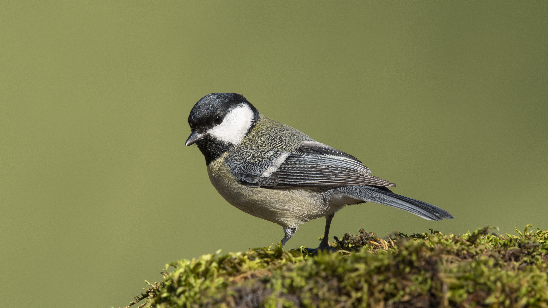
At full length, the bird located at (283, 169) measures close to 13.0 cm.
In camera coordinates, the bird located at (283, 169) has a depth of 19.6 cm.
